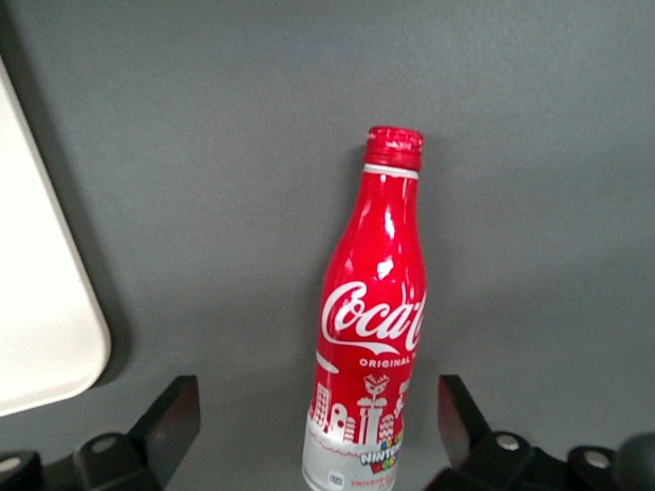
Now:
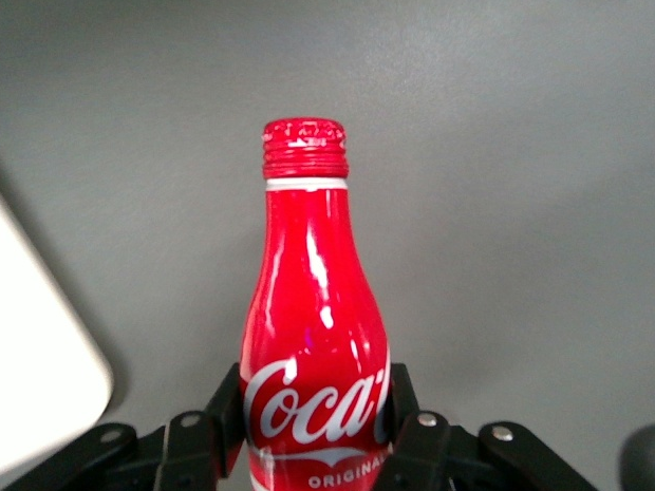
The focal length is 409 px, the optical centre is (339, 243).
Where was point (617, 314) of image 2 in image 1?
out of view
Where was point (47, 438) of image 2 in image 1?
[25, 405]
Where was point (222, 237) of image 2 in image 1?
[282, 198]
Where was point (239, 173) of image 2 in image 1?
[319, 122]
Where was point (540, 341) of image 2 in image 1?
[650, 403]
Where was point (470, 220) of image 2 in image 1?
[595, 233]
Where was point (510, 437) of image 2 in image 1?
on the gripper
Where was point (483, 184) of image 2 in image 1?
[621, 191]
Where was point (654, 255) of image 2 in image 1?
out of view
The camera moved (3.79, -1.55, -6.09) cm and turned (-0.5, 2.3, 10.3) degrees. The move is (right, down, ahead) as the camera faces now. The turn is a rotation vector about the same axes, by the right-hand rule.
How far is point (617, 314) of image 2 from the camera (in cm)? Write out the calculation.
Same point in image 1: out of view, so can't triangulate
Depth ≈ 31.6 cm
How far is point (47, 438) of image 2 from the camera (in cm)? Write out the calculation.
Same point in image 1: (25, 405)
Lens distortion: small
Without the rotation = (25, 405) rotated by (0.5, -2.3, -10.3) degrees = (35, 462)
Disparity in y = 462 − 438 = 24 px
Pixels from centre = 462 − 243 = 219 px
Depth = (focal length × move down − pixels from centre × move ahead) / disparity = (409 × (-1.55) − 219 × (-6.09)) / 24 = (-633.95 − (-1333.71)) / 24 = 699.76 / 24 = 29.2 cm
